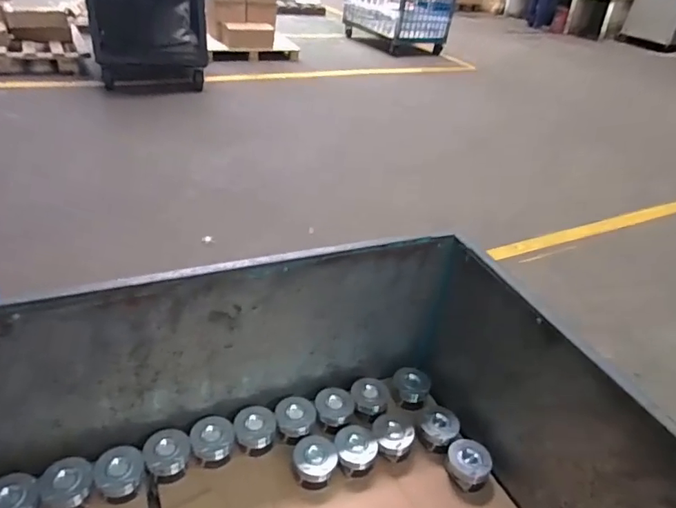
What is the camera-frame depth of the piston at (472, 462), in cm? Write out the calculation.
Opposite edges: (469, 439), (469, 492)
Actual size across the view ≈ 9.5 cm
Apparent size = 492 − 439 = 53 px
Focal length ≈ 490 px
Depth = focal length × actual size ÷ apparent size = 490 × 9.5 ÷ 53 = 87.8 cm
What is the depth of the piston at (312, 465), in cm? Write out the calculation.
Opposite edges: (315, 434), (315, 489)
Actual size across the view ≈ 9.6 cm
Apparent size = 489 − 434 = 55 px
Depth = focal length × actual size ÷ apparent size = 490 × 9.6 ÷ 55 = 85.5 cm
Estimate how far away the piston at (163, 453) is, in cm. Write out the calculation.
Opposite edges: (166, 429), (166, 477)
Actual size across the view ≈ 8.2 cm
Apparent size = 477 − 429 = 48 px
Depth = focal length × actual size ÷ apparent size = 490 × 8.2 ÷ 48 = 83.7 cm
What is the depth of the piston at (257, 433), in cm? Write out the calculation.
Opposite edges: (254, 405), (254, 455)
Actual size across the view ≈ 9.1 cm
Apparent size = 455 − 405 = 50 px
Depth = focal length × actual size ÷ apparent size = 490 × 9.1 ÷ 50 = 89.2 cm
